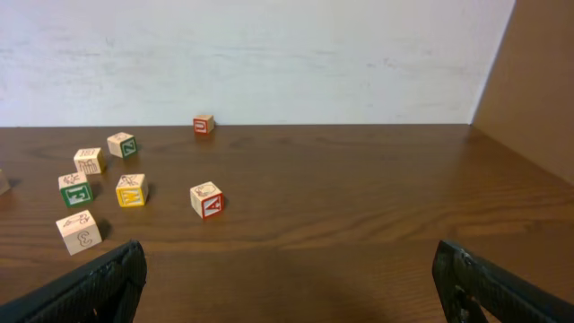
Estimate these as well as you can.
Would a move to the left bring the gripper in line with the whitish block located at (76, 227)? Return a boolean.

true

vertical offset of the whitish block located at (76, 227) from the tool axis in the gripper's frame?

down: 11.4 centimeters

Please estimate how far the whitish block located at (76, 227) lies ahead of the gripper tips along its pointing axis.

around 16.7 centimeters

